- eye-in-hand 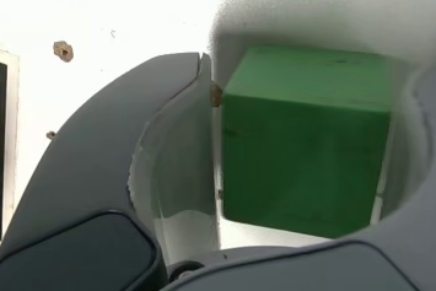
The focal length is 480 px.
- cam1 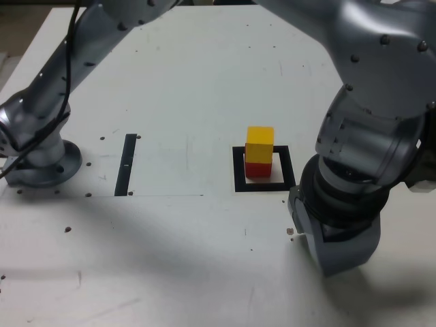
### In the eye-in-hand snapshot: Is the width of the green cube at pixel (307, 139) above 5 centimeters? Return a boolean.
false

